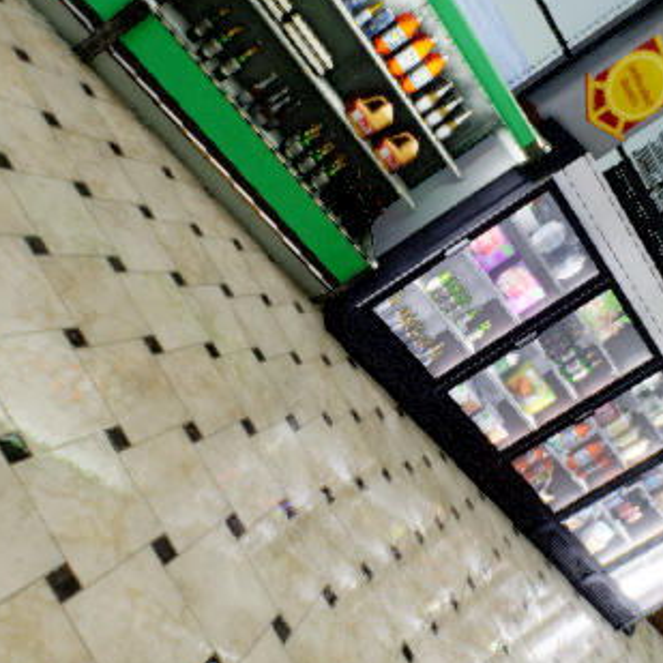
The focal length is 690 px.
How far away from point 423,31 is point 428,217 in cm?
140

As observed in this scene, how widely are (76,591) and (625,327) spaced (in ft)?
16.1

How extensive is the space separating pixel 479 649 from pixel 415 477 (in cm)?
120

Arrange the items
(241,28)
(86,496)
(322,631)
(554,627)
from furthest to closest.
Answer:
1. (554,627)
2. (241,28)
3. (322,631)
4. (86,496)

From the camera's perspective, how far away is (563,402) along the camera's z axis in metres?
5.89

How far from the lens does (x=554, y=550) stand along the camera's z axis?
6689mm

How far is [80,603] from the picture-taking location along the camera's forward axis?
2253mm

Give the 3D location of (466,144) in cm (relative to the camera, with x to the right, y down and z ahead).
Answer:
(111, -152, 534)

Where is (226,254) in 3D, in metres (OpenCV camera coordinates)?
(-0.62, -0.51, 4.51)

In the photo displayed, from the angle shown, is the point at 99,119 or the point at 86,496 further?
the point at 99,119

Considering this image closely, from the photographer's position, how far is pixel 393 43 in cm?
467

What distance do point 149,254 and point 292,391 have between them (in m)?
1.13

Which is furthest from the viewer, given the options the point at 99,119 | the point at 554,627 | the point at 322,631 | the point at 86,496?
the point at 554,627

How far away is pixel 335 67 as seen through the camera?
5064mm

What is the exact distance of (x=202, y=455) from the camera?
313cm

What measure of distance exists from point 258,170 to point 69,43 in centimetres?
129

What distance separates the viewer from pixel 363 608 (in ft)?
11.4

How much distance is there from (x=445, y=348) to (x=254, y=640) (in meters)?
3.46

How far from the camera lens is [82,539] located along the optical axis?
7.85 ft

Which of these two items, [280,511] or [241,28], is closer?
[280,511]

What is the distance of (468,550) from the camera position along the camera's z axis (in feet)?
16.7

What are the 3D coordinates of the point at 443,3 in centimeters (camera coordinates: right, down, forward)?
(70, -203, 403)

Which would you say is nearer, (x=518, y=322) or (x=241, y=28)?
(x=241, y=28)
